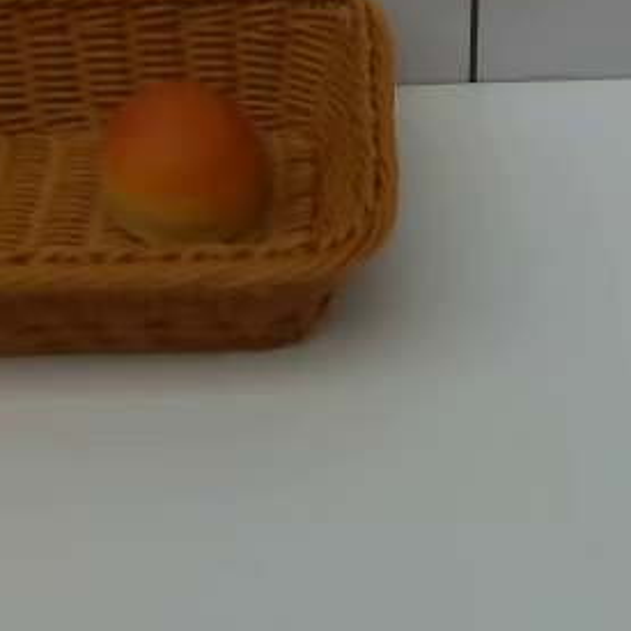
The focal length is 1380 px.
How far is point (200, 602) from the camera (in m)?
0.458
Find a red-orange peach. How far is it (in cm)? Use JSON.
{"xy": [187, 173], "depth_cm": 54.1}
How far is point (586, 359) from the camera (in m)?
0.535
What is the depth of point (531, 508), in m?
0.483
